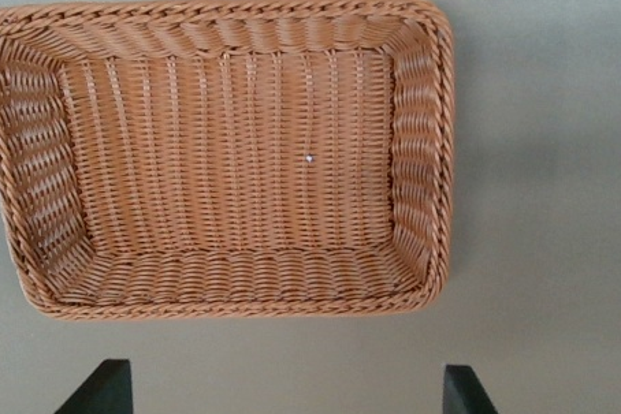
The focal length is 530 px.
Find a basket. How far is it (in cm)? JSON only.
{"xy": [212, 159], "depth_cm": 45.5}
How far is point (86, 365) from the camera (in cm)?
51.3
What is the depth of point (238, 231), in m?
0.474
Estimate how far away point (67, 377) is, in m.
0.517
